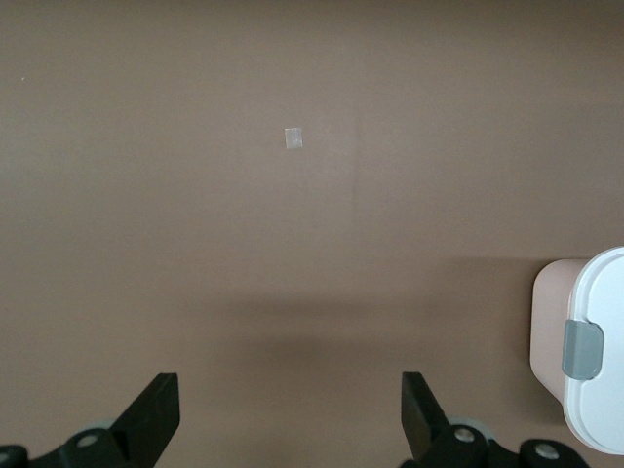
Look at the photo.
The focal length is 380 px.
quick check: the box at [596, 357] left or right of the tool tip right
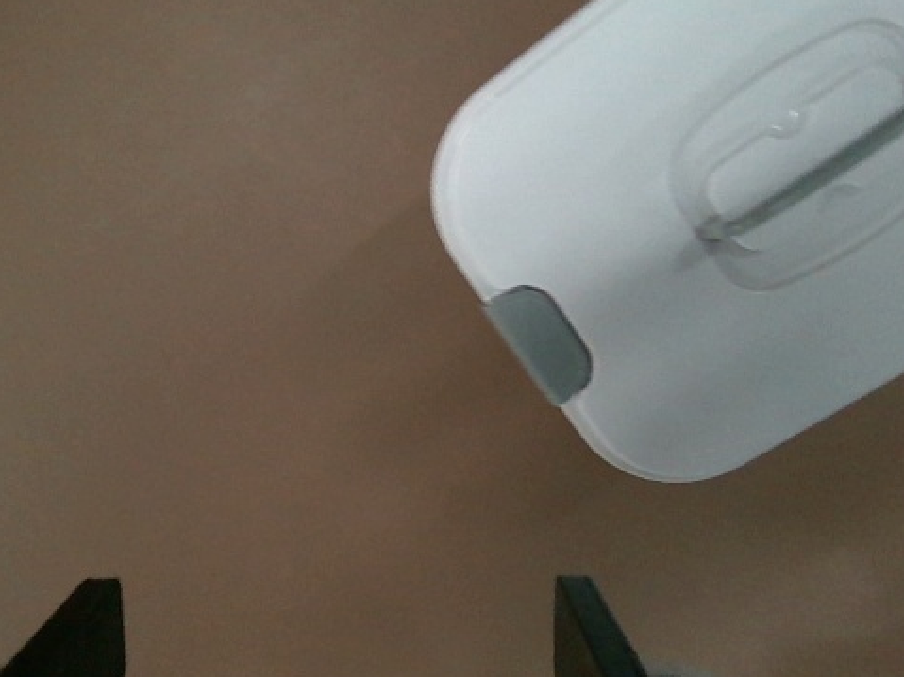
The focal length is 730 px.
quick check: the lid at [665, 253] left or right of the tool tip right
